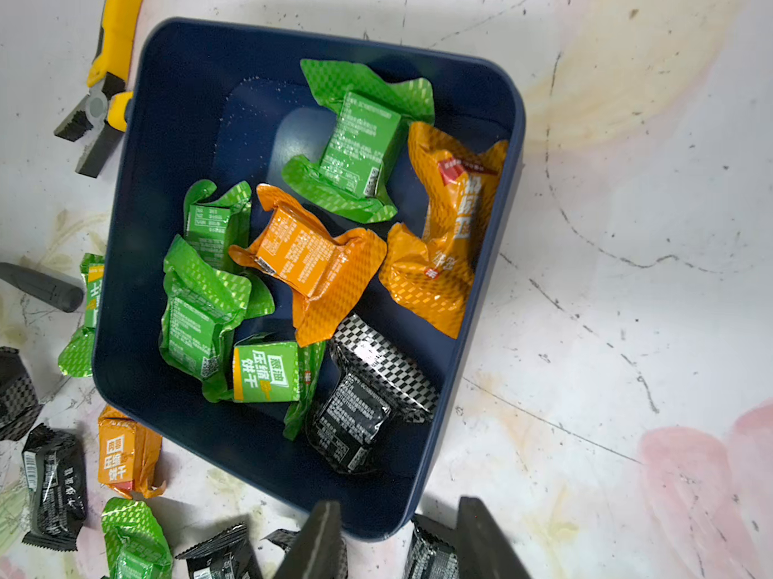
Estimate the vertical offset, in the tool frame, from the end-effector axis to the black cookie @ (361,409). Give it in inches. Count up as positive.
-1.7

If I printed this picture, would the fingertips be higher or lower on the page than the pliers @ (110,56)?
lower

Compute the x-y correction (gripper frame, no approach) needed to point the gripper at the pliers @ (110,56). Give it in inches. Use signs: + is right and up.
-7.4, +4.6

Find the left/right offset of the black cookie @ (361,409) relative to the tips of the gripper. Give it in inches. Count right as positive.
-0.7

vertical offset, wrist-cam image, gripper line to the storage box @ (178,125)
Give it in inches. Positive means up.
+3.1

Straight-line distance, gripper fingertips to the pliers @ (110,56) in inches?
12.5

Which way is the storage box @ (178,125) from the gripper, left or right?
left

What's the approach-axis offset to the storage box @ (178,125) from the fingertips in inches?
6.3

